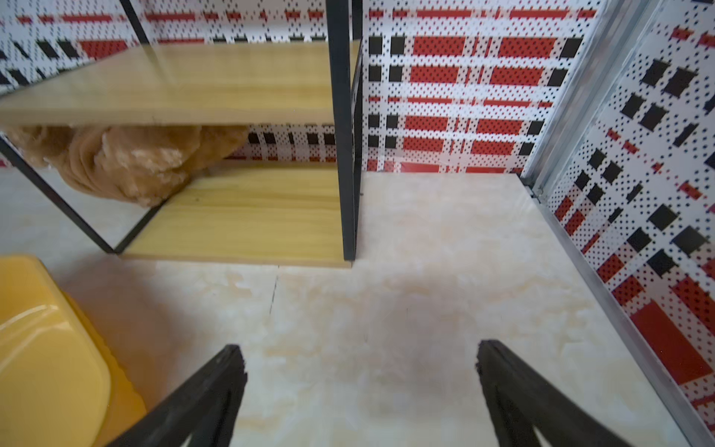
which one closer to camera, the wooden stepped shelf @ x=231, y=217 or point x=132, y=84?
point x=132, y=84
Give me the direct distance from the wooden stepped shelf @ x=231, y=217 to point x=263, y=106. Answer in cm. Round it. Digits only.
21
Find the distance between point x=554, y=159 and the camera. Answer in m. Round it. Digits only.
0.40
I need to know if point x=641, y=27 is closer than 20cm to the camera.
No.
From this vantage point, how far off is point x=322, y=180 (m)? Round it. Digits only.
0.42
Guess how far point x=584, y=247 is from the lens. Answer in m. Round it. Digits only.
0.35
